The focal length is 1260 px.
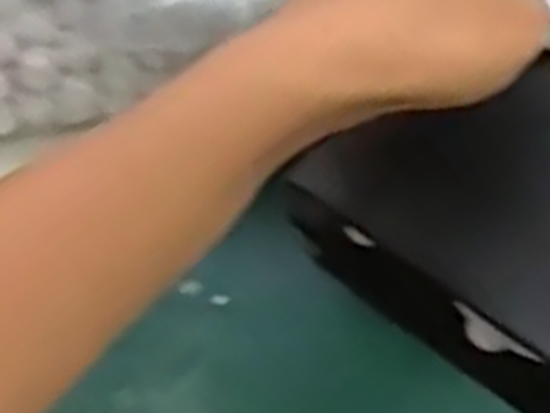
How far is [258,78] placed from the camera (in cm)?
34.2

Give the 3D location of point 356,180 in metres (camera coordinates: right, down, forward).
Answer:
(0.029, -0.009, 0.450)

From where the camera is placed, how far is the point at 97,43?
0.467 metres

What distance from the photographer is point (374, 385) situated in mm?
431

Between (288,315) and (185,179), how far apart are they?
121mm

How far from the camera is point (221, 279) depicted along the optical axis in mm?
461

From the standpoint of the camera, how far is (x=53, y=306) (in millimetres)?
331

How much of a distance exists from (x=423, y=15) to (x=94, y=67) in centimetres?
16.0

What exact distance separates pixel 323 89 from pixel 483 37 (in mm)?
57

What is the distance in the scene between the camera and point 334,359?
439 millimetres

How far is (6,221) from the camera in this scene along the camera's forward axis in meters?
0.335

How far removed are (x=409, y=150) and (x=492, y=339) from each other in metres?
0.080

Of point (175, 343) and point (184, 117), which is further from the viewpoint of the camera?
point (175, 343)

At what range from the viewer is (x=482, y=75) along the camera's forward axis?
381 millimetres

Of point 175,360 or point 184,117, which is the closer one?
point 184,117

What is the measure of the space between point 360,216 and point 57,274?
0.471 feet

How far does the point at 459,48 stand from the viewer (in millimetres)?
368

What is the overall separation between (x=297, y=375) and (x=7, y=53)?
164mm

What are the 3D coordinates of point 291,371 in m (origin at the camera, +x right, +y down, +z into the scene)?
(0.006, 0.057, 0.437)

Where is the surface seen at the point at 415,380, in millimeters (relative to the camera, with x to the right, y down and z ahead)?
(48, 60, 432)
